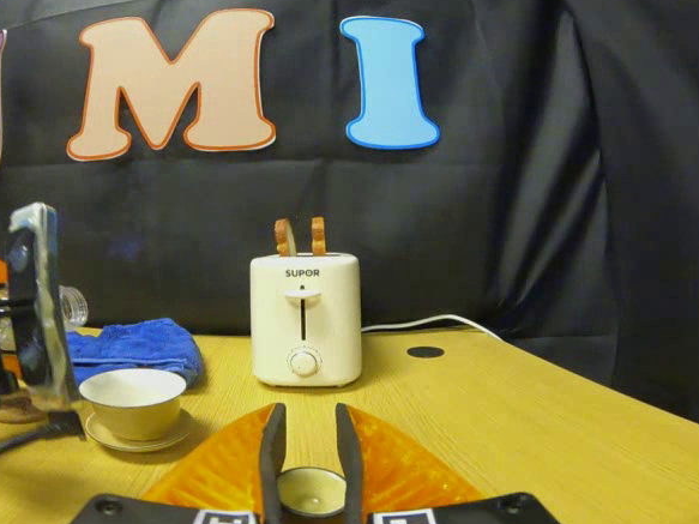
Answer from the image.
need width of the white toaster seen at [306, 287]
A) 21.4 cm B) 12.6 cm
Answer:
B
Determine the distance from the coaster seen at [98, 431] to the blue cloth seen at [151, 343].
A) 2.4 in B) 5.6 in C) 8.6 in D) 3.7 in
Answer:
C
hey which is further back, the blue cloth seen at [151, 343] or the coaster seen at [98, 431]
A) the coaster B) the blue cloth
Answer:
B
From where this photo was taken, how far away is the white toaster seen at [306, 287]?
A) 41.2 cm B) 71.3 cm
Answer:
A
